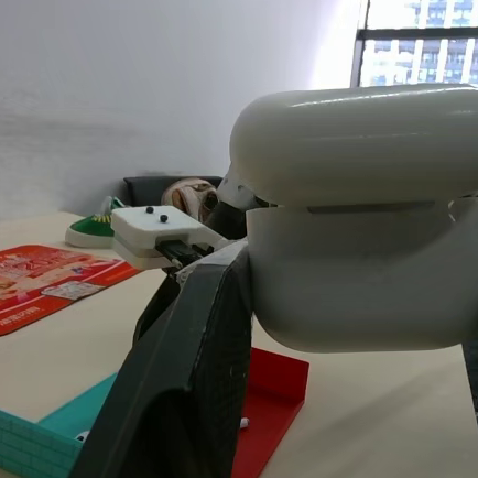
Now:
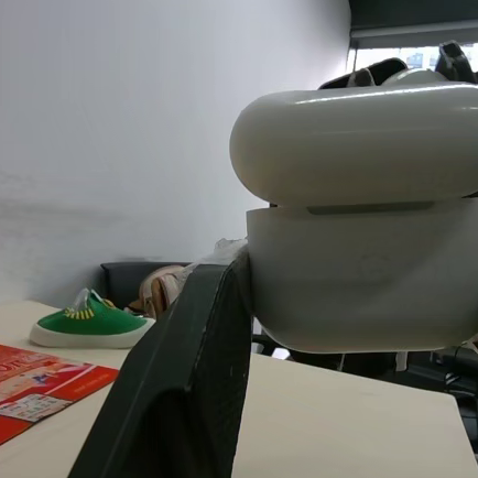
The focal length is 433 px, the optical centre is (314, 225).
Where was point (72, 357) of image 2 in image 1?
[102, 254]
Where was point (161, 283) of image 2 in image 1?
[181, 194]
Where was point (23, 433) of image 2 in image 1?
[67, 307]
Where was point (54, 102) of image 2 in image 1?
[58, 16]
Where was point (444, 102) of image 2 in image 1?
on the gripper
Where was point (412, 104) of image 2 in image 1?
on the gripper
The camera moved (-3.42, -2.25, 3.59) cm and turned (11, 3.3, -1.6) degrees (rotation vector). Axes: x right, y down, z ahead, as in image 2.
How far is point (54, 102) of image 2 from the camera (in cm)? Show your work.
Same point in image 1: (58, 16)
Lens distortion: small
With the camera's turn undone = (58, 16) rotated by (-11, -3.3, 1.6) degrees = (48, 99)
Parallax in x = 48 - 54 = -6 px, too small to triangulate
Estimated depth ≈ 88.7 cm
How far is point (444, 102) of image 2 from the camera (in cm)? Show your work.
Same point in image 1: it moves with the camera, so can't triangulate
Estimated depth ≈ 7.8 cm
